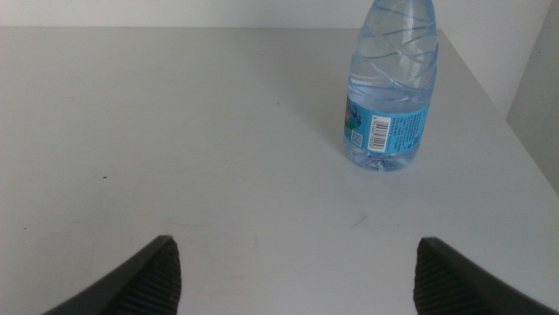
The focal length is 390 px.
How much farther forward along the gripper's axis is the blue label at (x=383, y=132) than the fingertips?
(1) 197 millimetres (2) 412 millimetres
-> 1
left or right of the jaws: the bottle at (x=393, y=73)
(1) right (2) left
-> 1
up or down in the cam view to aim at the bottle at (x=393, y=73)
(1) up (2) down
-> 1
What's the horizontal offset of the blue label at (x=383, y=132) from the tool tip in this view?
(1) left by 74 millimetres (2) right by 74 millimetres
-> 2
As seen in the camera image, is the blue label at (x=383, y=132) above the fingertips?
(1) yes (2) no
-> 1
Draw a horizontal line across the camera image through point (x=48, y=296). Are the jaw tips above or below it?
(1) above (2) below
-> 1
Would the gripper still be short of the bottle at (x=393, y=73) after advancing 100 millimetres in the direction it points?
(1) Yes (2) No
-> 1
